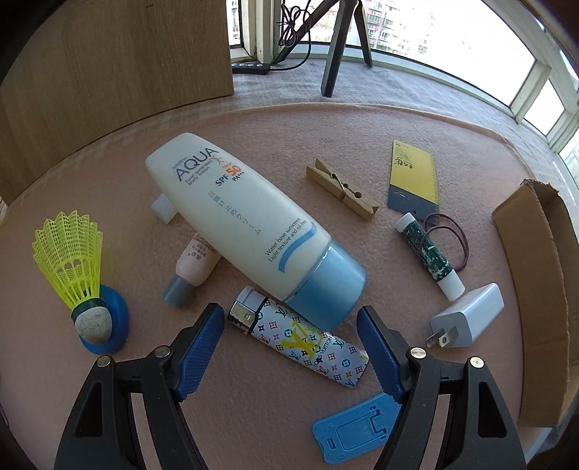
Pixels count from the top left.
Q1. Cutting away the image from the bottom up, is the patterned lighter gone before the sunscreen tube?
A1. Yes.

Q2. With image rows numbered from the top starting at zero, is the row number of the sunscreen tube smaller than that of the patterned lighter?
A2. Yes.

